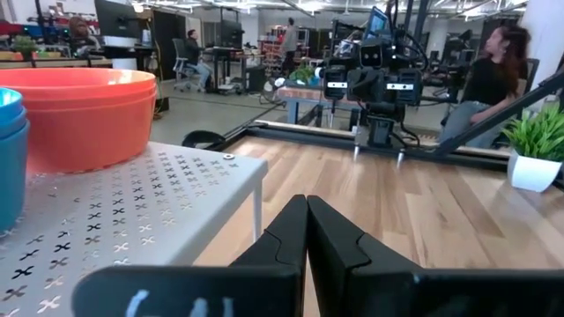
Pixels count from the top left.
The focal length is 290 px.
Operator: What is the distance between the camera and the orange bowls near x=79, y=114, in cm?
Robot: 18.3 centimetres
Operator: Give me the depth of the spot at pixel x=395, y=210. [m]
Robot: 0.452 metres
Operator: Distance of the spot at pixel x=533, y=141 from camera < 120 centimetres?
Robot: yes
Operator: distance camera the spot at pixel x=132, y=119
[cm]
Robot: 21.7 centimetres
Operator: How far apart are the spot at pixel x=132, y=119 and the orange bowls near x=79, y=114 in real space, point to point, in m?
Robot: 0.038 metres
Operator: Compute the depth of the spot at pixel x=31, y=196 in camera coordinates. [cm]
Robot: 16.5 centimetres
